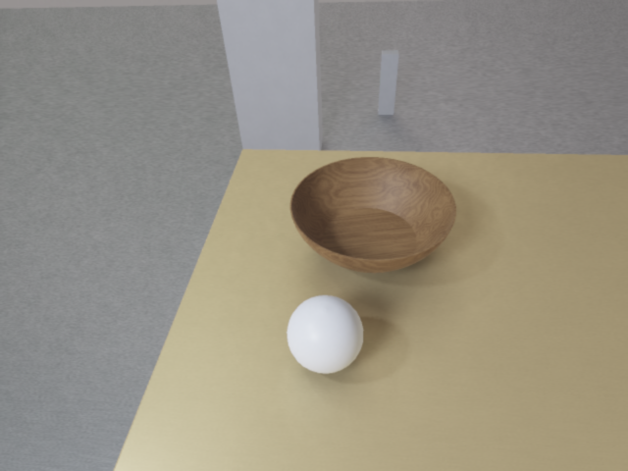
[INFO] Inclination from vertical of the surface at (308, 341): 38°
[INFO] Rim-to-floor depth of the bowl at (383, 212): 2.1in
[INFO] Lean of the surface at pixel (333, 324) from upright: 66°
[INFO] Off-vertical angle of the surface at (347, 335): 40°
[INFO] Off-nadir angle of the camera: 47°
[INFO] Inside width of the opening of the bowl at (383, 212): 7.0in
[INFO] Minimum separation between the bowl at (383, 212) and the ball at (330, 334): 1.7in
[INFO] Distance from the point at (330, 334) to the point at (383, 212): 9.3in
